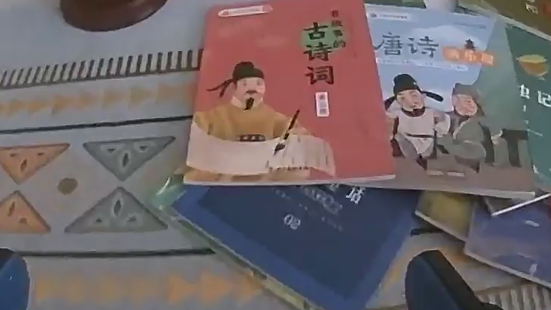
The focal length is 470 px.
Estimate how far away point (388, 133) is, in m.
0.361
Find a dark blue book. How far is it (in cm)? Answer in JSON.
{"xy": [524, 243], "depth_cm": 30.4}
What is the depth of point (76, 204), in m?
0.380
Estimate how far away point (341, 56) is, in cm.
42.0
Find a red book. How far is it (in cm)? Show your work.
Location: (287, 105)
Opposite edges: (195, 102), (378, 83)
Size in the image = sqrt((378 - 195)**2 + (102 - 83)**2) = 184 px
True size ~ 16.3 cm
Depth = focal length * true size / size in the image = 470 * 16.3 / 184 = 41.6 cm
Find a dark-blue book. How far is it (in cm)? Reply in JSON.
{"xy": [321, 246], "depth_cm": 32.9}
